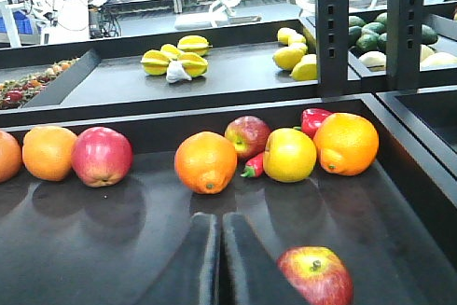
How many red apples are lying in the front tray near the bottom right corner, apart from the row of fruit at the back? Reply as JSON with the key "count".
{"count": 1}
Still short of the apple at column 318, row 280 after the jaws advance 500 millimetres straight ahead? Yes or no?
No.
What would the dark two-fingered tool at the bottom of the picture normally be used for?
Gripping and picking up objects
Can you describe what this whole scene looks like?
Several dark display trays with black edges hold colorful fruit and vegetables, or imitations of them. Red apples and orange fruit sit in the nearest tray, with yellow and green produce in the trays behind. Dark gripper fingers reach in from the bottom of the view.
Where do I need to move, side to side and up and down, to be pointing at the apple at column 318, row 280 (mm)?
83 millimetres to the right, then 195 millimetres down.
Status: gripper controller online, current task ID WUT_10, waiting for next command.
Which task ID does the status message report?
WUT_10
